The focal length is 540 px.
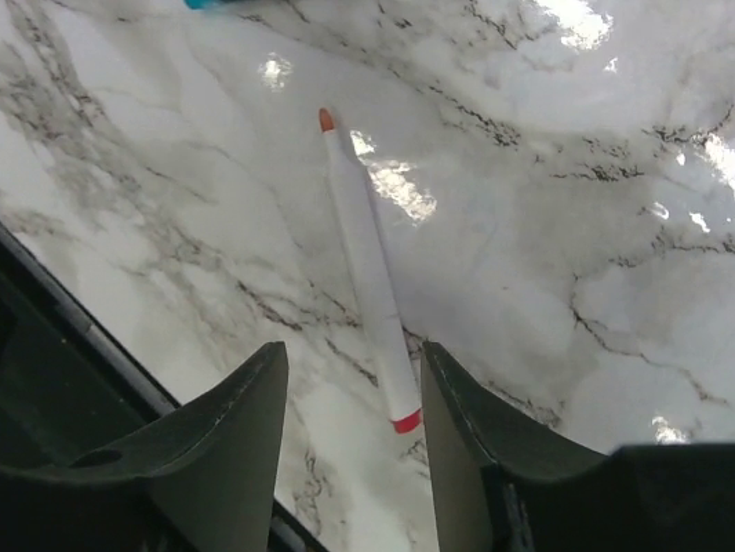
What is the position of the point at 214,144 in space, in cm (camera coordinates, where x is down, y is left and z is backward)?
(-4.7, 5.5, -19.4)

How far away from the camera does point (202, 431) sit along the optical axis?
8.7 cm

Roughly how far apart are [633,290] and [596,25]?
0.08 metres

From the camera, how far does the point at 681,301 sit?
15.7 centimetres

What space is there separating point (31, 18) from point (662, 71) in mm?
219

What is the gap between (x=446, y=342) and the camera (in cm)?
18.6

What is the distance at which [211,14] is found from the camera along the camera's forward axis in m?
0.18

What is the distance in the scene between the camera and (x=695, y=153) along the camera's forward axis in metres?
0.15

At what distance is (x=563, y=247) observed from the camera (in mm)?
164

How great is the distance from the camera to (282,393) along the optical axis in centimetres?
14.1

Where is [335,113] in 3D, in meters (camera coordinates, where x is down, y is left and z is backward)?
(-0.052, 0.010, -0.176)

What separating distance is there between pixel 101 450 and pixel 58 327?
19.6 centimetres

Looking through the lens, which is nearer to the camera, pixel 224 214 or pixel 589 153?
pixel 589 153

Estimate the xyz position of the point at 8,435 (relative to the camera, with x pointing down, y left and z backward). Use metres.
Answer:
(0.083, 0.186, -0.279)

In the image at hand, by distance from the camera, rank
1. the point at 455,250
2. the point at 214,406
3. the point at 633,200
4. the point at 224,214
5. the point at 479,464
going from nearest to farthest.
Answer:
1. the point at 479,464
2. the point at 214,406
3. the point at 633,200
4. the point at 455,250
5. the point at 224,214

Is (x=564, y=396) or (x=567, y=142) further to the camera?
(x=564, y=396)

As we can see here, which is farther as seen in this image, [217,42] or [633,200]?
[217,42]

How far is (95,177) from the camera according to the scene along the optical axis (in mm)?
216

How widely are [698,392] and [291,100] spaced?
0.519 ft

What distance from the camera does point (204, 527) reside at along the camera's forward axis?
0.08m

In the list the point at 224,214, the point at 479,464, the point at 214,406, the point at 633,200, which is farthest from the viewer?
the point at 224,214

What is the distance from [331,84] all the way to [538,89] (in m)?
0.06
